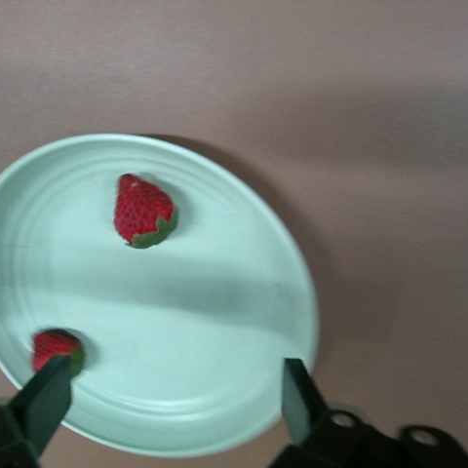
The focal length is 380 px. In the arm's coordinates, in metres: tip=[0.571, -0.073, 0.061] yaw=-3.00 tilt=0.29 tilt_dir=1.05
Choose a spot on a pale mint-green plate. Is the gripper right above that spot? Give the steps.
Pale mint-green plate: at (188, 322)
Spot straight below the gripper: (202, 311)
Error right in the image ~ -0.008 m
Error up in the image ~ -0.009 m
Image right, in the arm's axes = (cos(yaw), sin(yaw)) = (cos(-3.00), sin(-3.00)) = (-0.990, -0.141)
Image up, in the arm's axes = (-sin(yaw), cos(yaw)) = (0.141, -0.990)
Move = error right * image right + error up * image up = -0.008 * (-0.990, -0.141) + (-0.009) * (0.141, -0.990) = (0.007, 0.010) m
Goal = tip + move = (0.571, -0.073) + (0.007, 0.010) = (0.578, -0.063) m
Length of the move = sqrt(0.007**2 + 0.010**2) = 0.012 m
Lined up (within 0.02 m)? 0.012 < 0.02, so yes
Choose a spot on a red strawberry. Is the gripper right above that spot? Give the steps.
Red strawberry: at (146, 214)
Spot straight below the gripper: (202, 311)
Error right in the image ~ -0.021 m
Error up in the image ~ 0.066 m
Image right, in the arm's axes = (cos(yaw), sin(yaw)) = (cos(-3.00), sin(-3.00)) = (-0.990, -0.141)
Image up, in the arm's axes = (-sin(yaw), cos(yaw)) = (0.141, -0.990)
Move = error right * image right + error up * image up = -0.021 * (-0.990, -0.141) + 0.066 * (0.141, -0.990) = (0.030, -0.062) m
Goal = tip + move = (0.571, -0.073) + (0.030, -0.062) = (0.601, -0.135) m
Length of the move = sqrt(0.030**2 + (-0.062)**2) = 0.069 m
Lined up (within 0.02 m)? 0.069 >= 0.02, so no
